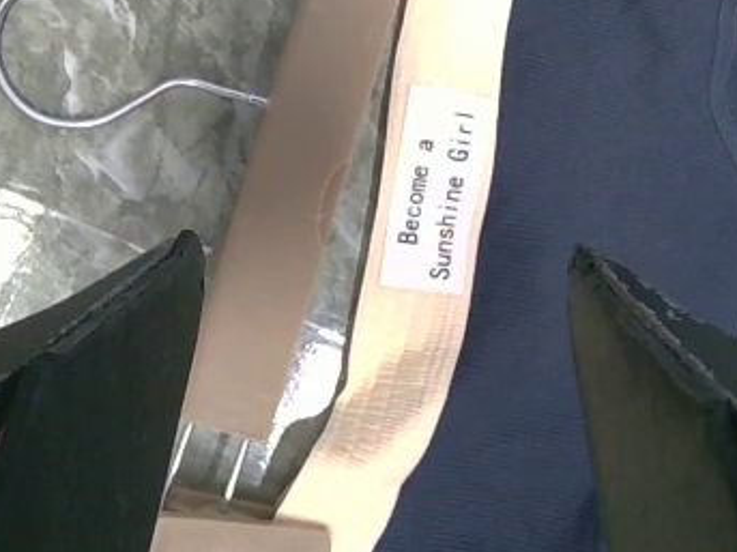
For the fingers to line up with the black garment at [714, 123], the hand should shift 0.112 metres right.
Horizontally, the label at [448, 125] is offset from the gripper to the right.
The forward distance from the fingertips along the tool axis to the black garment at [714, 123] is 0.125 metres.
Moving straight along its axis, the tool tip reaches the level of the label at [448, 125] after 0.101 metres.
